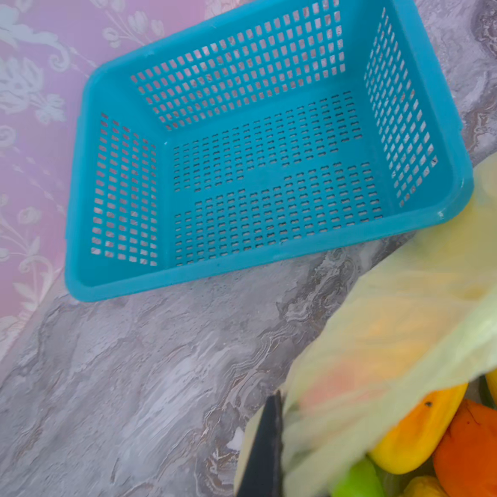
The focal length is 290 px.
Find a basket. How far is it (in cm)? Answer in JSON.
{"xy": [267, 141], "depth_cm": 37.6}
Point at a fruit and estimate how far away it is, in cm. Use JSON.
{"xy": [496, 467], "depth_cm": 16.1}
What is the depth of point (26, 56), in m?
0.30
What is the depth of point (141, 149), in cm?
38.2
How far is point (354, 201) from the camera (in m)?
0.33
